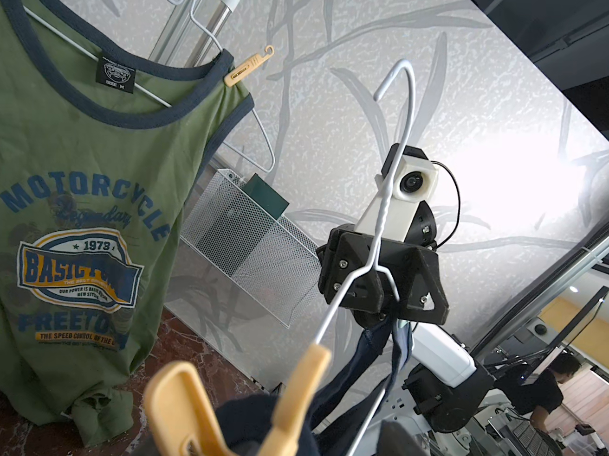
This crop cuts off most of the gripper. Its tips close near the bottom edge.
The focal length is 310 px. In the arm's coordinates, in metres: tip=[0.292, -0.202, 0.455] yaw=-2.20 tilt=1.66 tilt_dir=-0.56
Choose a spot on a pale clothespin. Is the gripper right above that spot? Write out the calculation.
Pale clothespin: pixel (187, 426)
Spot straight below the gripper: (277, 438)
Error right in the picture ≈ -0.030 m
Error up in the picture ≈ -0.015 m (as if seen from straight overhead; perspective puts the point's pixel above the landing spot)
Picture right, in the arm's axes = (cos(yaw), sin(yaw)) = (cos(-2.20), sin(-2.20)) = (-0.589, -0.808)
Picture up, in the arm's axes = (-sin(yaw), cos(yaw)) = (0.808, -0.589)
Move = error right × picture right + error up × picture up = -0.030 × (-0.589, -0.808) + (-0.015) × (0.808, -0.589) = (0.006, 0.033) m
Goal = tip + move = (0.292, -0.202) + (0.006, 0.033) = (0.298, -0.169) m
Distance to move = √(0.006² + 0.033²) = 0.034 m
Lined up (within 0.02 m)? 0.034 ≥ 0.02, so no
